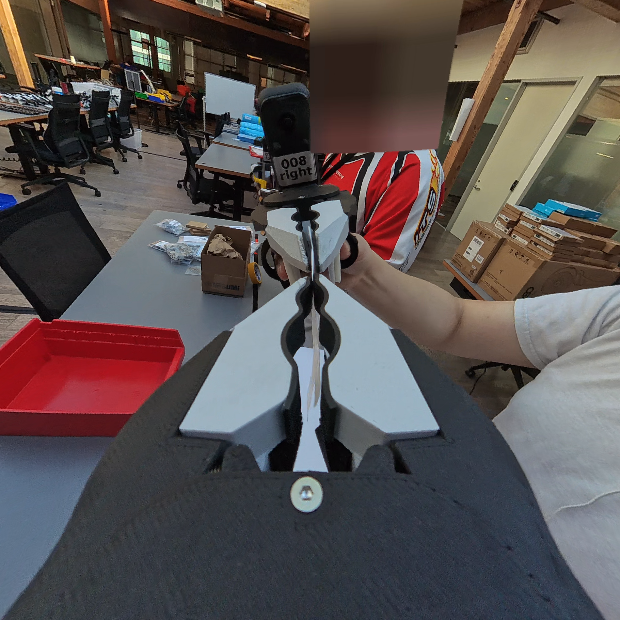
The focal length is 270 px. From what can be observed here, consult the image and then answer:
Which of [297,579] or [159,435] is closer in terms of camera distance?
[297,579]

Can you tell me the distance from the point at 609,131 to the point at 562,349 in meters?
4.577

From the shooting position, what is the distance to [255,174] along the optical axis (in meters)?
1.431

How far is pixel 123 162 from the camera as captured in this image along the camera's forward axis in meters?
4.524

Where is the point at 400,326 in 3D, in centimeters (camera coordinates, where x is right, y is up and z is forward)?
(13.1, -2.4, 39.1)

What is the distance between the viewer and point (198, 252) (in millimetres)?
1286

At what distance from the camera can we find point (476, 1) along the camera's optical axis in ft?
14.914

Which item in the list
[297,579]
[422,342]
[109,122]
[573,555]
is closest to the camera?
[297,579]

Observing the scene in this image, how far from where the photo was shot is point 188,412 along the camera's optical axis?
2.77 inches

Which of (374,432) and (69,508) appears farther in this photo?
(69,508)

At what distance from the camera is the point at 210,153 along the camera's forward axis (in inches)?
113.66

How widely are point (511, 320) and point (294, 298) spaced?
1.318ft

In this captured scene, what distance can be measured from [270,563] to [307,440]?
61.5 cm

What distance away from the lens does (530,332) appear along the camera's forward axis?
37.3 cm

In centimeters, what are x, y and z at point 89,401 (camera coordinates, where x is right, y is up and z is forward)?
(-44.9, -18.6, 57.4)

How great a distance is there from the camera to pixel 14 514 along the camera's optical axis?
0.428 m

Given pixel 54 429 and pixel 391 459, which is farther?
pixel 54 429

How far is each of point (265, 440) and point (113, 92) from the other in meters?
6.079

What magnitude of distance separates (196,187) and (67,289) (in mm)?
2022

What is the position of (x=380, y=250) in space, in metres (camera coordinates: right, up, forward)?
(0.191, 0.163, 0.734)

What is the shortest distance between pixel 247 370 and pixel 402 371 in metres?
0.045

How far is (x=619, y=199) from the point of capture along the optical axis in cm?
291.6

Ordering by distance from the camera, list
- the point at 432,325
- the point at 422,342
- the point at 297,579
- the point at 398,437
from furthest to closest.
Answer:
1. the point at 422,342
2. the point at 432,325
3. the point at 398,437
4. the point at 297,579
